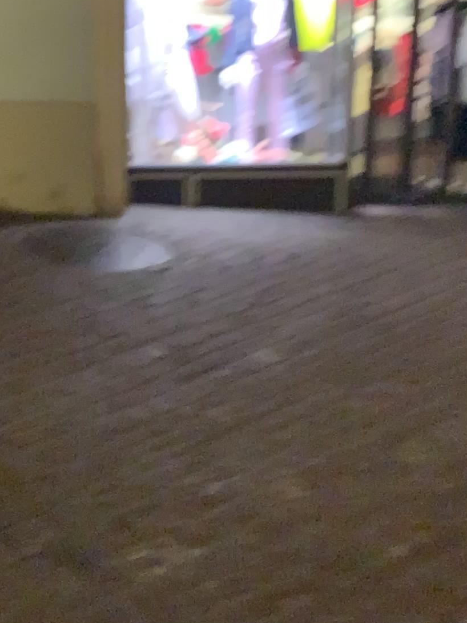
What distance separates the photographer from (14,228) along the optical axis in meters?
4.63

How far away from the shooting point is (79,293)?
3.80m

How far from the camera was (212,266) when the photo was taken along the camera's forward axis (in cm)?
429

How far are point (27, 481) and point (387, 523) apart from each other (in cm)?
93

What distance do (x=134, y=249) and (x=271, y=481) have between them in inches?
84.1

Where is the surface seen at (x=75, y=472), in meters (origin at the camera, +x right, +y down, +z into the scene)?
(-0.42, 0.43, 2.49)

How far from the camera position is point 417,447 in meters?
2.81

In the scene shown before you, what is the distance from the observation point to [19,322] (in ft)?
11.2

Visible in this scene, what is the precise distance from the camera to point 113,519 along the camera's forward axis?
2305 millimetres

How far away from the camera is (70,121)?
4841 millimetres

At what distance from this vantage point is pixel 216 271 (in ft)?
13.9

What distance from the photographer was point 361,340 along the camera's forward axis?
3563 mm

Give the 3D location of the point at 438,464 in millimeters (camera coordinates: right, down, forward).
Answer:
(583, 430, 2730)

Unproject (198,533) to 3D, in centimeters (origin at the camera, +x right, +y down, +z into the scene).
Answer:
(-9, 53, 230)
